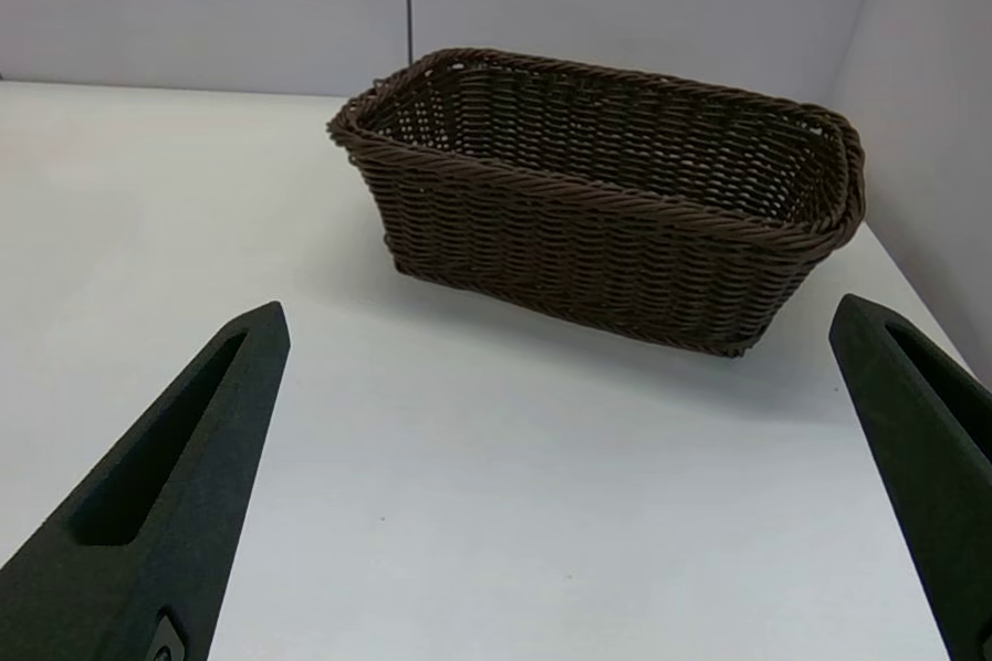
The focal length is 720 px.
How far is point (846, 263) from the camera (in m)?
0.49
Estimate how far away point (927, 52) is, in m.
0.52
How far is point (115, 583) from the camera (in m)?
0.07
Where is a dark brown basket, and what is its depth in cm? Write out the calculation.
Position in the image: (630, 199)
Edges: (347, 149), (844, 244)
Apparent size = √((844 - 347)² + (244 - 149)²) = 506 px
True size ≈ 25.5 cm
Distance = focal length × true size / apparent size = 720 × 25.5 / 506 = 36.3 cm
